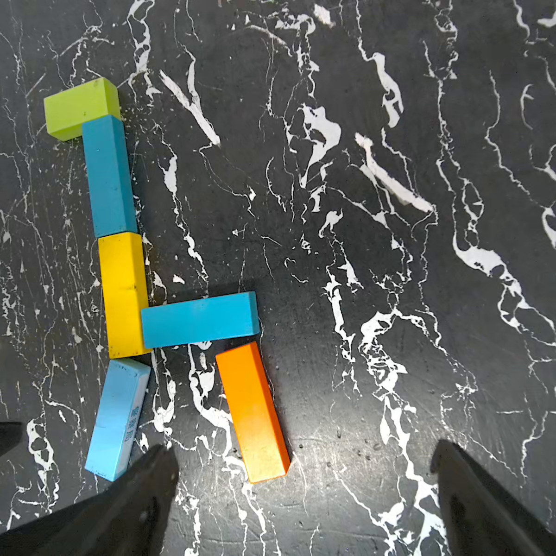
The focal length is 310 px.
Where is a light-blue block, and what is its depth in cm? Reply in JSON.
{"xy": [129, 373], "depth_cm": 24.3}
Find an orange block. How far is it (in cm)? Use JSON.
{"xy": [240, 363], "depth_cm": 22.5}
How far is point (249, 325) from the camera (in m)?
0.223
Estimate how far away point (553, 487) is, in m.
0.196
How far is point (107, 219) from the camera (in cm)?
24.8
